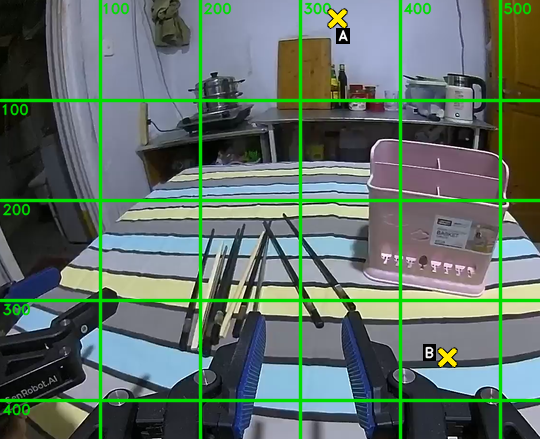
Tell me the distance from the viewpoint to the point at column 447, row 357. roughly 20.3 cm
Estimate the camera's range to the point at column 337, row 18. roughly 139.4 cm
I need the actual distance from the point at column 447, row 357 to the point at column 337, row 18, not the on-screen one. roughly 177.9 cm
